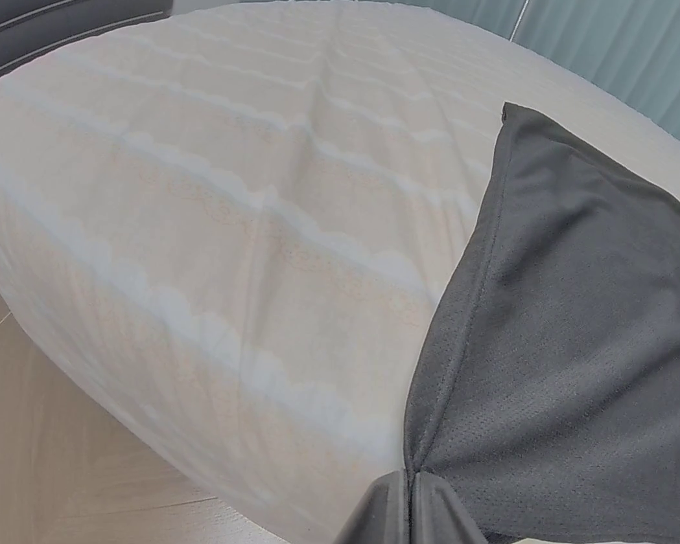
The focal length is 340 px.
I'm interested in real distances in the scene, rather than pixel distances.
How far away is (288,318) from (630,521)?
0.587ft

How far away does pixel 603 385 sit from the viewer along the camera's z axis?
0.402 ft

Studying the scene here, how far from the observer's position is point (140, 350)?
147 mm

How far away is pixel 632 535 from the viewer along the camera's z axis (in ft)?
0.272

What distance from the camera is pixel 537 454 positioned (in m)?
0.109

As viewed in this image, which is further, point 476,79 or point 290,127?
point 476,79

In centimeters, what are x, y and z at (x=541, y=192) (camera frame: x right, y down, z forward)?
(15.0, -6.5, 22.5)

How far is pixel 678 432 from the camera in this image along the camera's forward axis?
107mm

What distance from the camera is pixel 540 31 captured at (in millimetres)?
1171

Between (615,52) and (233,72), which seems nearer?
(233,72)

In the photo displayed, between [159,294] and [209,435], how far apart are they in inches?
2.66

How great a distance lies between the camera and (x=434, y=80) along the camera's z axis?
38.7 centimetres

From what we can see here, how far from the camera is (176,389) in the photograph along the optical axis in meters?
0.143

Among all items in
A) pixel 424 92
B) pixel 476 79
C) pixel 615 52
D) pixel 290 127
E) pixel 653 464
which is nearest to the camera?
pixel 653 464

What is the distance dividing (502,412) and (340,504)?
0.077 metres

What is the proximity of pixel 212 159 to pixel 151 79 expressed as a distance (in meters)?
0.171

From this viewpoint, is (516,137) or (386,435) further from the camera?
(516,137)

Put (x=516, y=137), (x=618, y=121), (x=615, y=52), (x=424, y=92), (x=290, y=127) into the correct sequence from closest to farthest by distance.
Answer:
(x=290, y=127) < (x=516, y=137) < (x=424, y=92) < (x=618, y=121) < (x=615, y=52)

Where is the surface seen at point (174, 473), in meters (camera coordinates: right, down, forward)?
(-0.260, 0.291, 0.439)

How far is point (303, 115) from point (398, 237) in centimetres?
13.8

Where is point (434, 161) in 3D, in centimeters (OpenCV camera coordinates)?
(6.8, -8.4, 24.2)

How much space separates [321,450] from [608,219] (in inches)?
11.01

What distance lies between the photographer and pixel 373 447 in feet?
0.385
